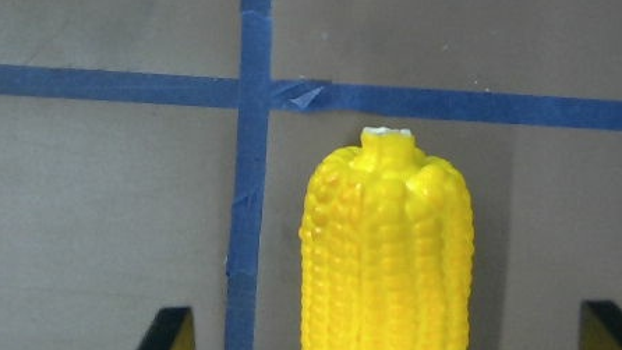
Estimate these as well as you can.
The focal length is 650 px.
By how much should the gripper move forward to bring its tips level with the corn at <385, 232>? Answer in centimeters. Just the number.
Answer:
1.1
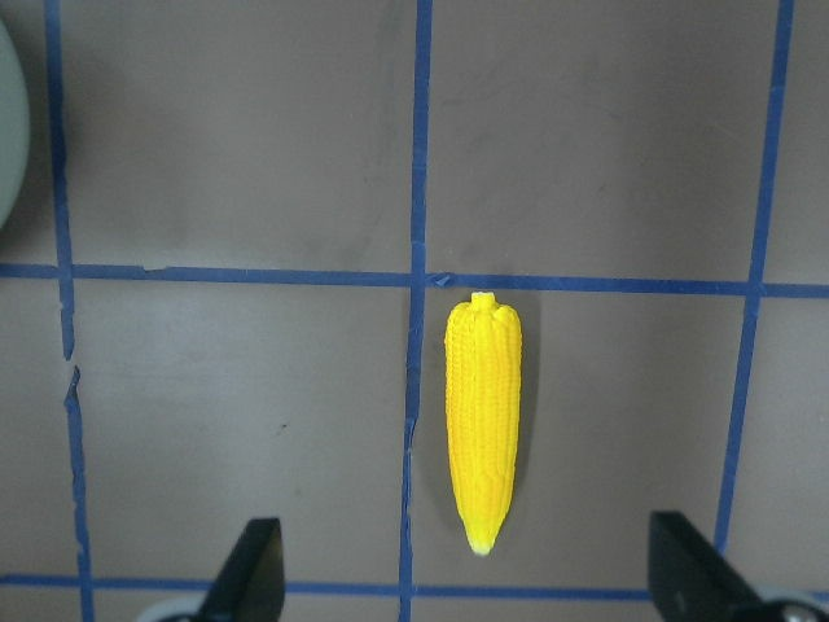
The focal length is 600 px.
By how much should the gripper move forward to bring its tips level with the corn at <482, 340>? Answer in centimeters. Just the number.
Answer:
21.9
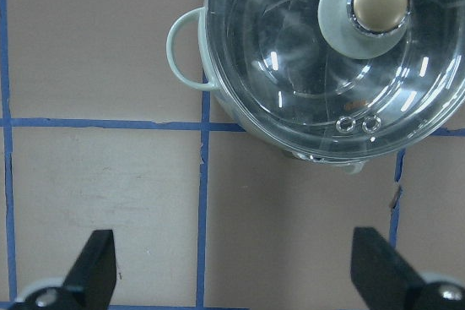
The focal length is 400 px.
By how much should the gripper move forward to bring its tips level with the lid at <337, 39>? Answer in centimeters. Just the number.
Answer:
16.0
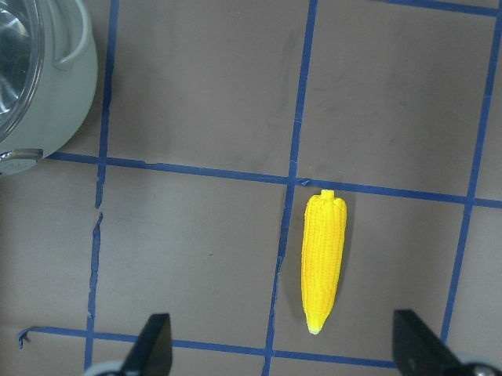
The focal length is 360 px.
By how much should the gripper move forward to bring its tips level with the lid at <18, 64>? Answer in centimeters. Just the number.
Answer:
26.3
